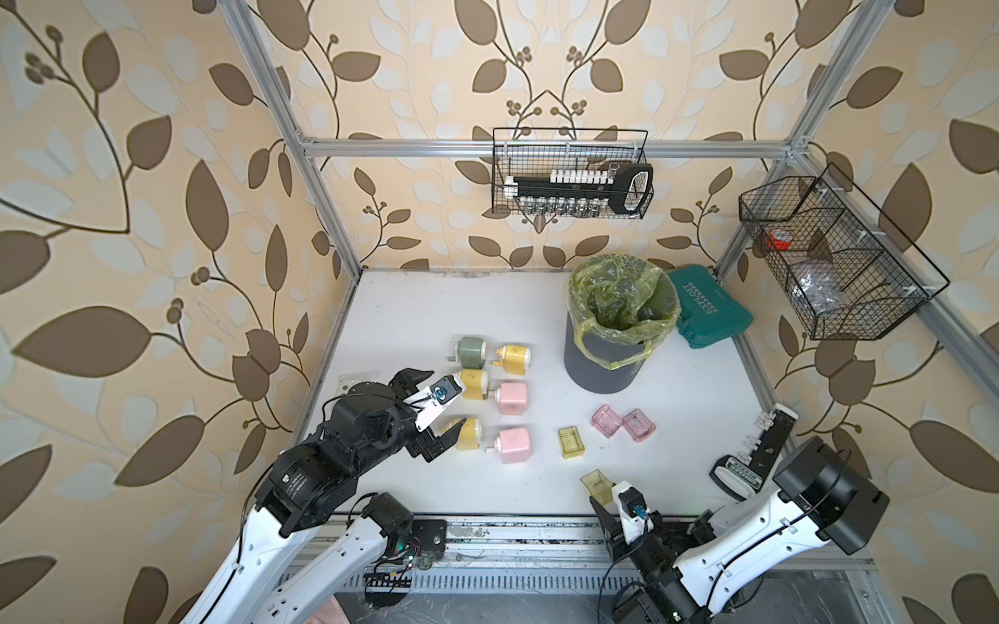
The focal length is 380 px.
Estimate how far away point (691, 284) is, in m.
1.12
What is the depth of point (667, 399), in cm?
93.3
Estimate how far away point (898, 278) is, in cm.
65.1
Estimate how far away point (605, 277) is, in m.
0.86
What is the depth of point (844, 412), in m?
0.81
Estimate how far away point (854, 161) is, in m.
0.78
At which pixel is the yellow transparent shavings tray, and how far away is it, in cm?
(573, 446), 87.5 cm
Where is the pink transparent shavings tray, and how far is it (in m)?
(604, 418), 0.917 m
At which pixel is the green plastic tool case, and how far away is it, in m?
(711, 313), 1.056 m
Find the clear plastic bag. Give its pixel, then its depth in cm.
(817, 283), 73.8 cm
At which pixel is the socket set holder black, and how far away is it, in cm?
(623, 189), 84.8 cm
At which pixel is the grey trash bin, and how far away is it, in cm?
(597, 377), 98.0 cm
